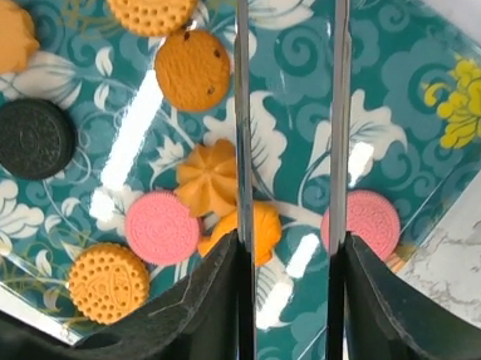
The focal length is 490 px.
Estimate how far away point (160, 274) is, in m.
0.293
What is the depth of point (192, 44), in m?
0.258
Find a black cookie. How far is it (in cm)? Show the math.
Pixel: (30, 133)
Edge pixels: (32, 99), (32, 180)
Apparent size = 180 - 99 = 81 px
Real size: about 4.4 cm
Depth = focal length * real size / apparent size = 490 * 4.4 / 81 = 26.6 cm
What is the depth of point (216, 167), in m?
0.260
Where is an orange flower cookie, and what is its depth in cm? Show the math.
Pixel: (206, 176)
Edge pixels: (205, 147), (205, 215)
Apparent size = 215 - 147 = 68 px
Real size: about 3.6 cm
Depth = focal length * real size / apparent size = 490 * 3.6 / 68 = 25.9 cm
